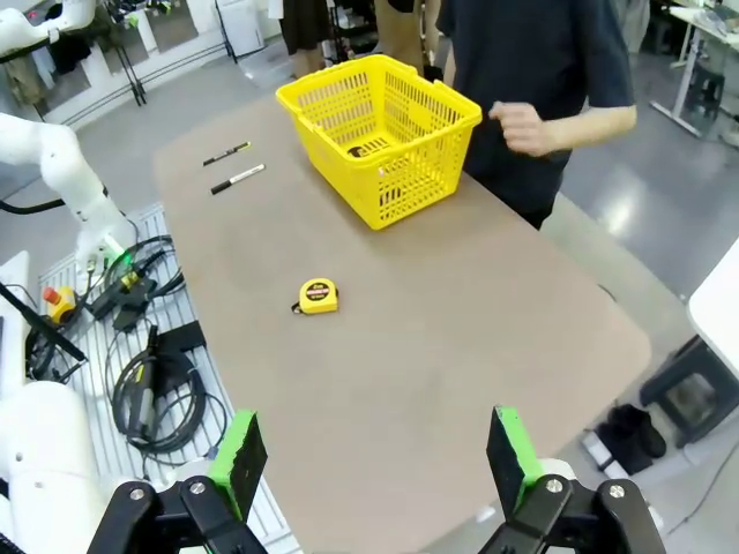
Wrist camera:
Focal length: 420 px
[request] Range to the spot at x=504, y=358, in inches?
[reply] Approximately 23.0 inches
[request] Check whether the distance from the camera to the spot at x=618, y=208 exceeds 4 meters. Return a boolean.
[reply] False
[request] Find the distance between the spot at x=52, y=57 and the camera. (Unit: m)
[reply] Approximately 2.512 meters
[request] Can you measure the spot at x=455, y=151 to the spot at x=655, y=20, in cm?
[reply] Approximately 458.8 centimeters
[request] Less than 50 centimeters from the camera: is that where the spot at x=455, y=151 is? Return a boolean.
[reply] False
